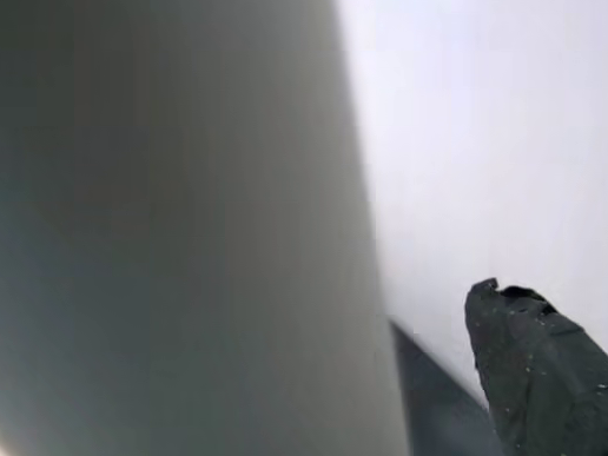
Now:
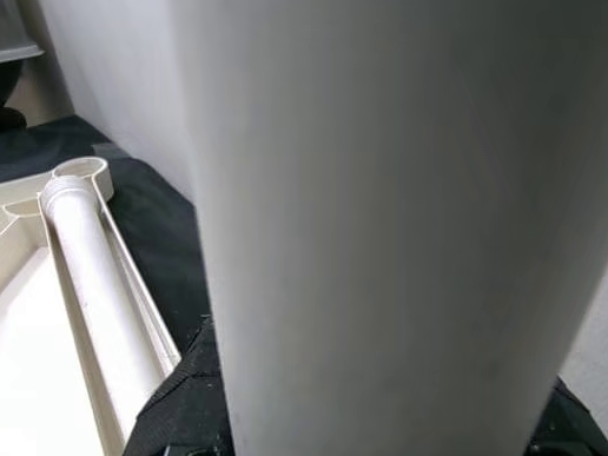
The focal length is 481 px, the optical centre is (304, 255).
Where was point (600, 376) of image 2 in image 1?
out of view
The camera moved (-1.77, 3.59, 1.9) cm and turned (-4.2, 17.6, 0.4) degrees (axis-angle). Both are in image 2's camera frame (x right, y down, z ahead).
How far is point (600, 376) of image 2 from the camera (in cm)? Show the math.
In image 1: out of view, so can't triangulate
Depth ≈ 25.0 cm
